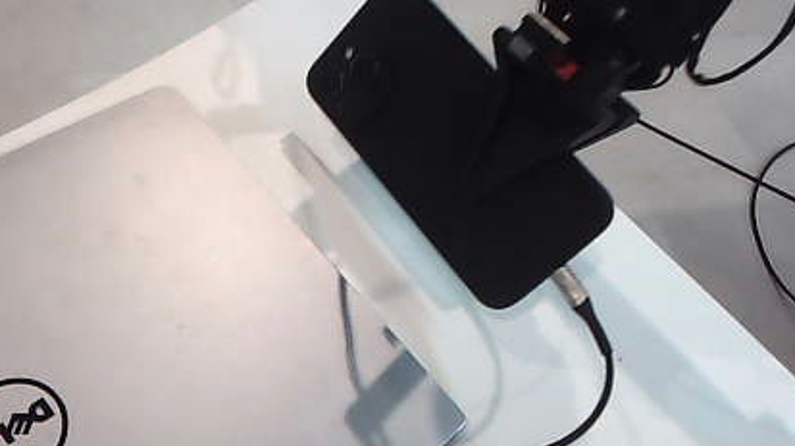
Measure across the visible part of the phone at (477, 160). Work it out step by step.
Actual size ≈ 16.3 cm
Edge pixels: (354, 14), (564, 262)
Size in pixels = √((564 - 354)² + (262 - 14)²) = 325 px
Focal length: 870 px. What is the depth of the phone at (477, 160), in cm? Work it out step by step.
Depth = focal length · actual size / size in pixels = 870 · 16.3 / 325 = 43.6 cm
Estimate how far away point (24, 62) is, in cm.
133.6
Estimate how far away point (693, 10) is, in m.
0.351
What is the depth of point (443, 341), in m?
0.438
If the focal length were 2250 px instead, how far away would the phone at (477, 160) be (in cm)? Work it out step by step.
Depth = focal length · actual size / size in pixels = 2250 · 16.3 / 325 = 112.8 cm
